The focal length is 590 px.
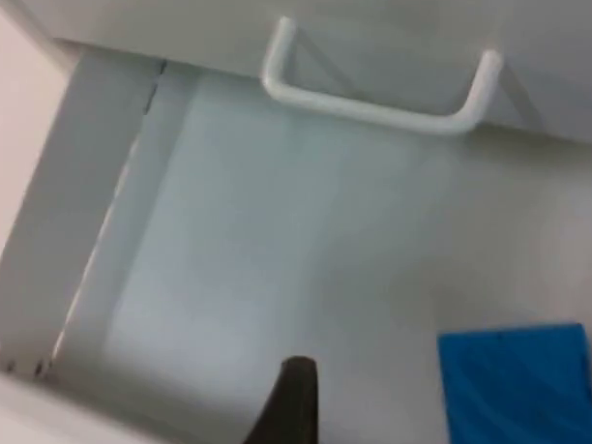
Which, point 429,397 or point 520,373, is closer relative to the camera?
point 520,373

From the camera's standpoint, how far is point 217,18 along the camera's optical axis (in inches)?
8.66

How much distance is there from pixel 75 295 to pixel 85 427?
0.397 ft

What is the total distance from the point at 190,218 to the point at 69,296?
0.08 metres

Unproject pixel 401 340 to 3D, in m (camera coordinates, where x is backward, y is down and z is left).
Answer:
(-0.287, 0.058, -0.052)

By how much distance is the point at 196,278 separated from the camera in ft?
1.05

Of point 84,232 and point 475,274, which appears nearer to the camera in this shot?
point 475,274

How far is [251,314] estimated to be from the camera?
0.31 m

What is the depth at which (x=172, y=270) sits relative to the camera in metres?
0.32

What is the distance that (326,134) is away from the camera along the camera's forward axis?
1.068 feet

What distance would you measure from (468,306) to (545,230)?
5.2 centimetres

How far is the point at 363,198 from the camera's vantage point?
315 mm

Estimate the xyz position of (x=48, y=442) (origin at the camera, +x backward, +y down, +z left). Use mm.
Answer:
(-303, 114, 127)

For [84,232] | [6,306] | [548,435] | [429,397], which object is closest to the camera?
[548,435]

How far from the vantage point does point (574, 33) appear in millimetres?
162

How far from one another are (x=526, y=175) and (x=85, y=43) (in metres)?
0.22

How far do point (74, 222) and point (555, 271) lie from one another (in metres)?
0.25

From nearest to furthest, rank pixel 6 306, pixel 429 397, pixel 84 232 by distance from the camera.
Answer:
pixel 429 397 → pixel 6 306 → pixel 84 232

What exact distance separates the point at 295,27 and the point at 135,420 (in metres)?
0.21

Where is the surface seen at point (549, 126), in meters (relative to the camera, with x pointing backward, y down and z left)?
(-0.209, -0.033, -0.089)

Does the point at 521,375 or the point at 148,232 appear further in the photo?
the point at 148,232

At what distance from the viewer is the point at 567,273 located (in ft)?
0.93

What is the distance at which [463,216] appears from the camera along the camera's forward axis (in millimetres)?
302
